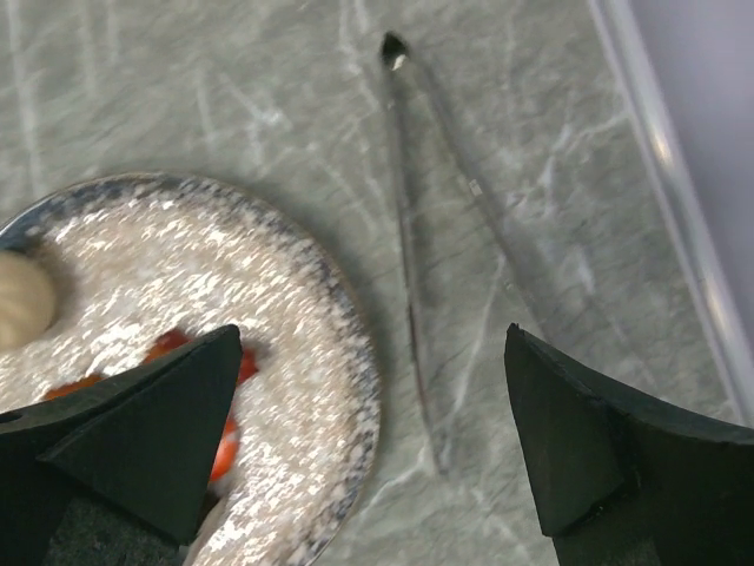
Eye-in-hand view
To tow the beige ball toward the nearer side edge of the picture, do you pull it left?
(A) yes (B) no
(A) yes
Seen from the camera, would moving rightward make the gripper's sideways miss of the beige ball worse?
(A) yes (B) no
(A) yes
